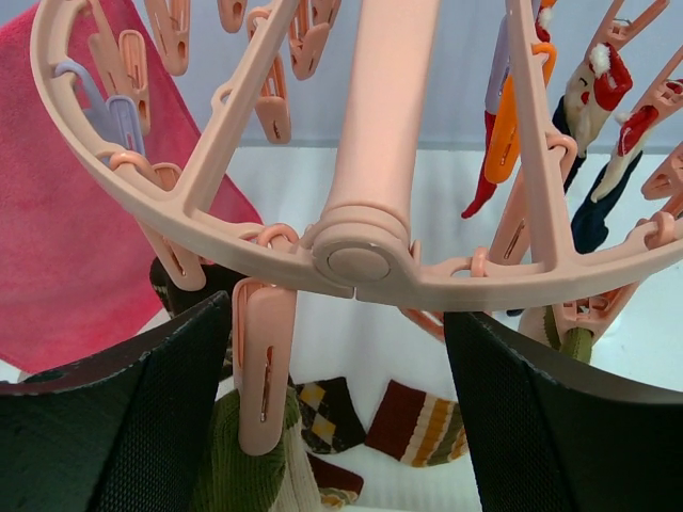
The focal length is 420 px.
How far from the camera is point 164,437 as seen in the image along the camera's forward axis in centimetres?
9.3

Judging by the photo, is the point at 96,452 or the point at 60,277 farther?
the point at 60,277

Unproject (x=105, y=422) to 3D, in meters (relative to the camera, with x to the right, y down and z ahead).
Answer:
(-0.040, 0.028, 0.070)

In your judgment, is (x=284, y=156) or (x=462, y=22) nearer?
(x=462, y=22)

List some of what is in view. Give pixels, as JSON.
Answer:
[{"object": "pink clip", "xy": [264, 363]}, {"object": "hanger", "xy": [361, 251]}]

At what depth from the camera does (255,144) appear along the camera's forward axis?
0.648m

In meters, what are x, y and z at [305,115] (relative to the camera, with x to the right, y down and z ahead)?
(-0.055, -0.207, 0.617)

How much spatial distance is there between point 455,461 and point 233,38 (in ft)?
1.819

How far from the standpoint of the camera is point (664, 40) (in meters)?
0.515

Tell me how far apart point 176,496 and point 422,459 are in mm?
344

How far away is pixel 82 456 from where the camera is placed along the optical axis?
0.212 ft

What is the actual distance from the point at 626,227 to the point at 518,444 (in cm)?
57.4

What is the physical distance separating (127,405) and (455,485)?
0.385m

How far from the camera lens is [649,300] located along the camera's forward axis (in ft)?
1.589

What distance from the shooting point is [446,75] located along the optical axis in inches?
21.74

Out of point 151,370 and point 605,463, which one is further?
point 151,370

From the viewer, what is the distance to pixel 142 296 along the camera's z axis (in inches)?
18.67

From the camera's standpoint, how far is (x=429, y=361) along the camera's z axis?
450mm
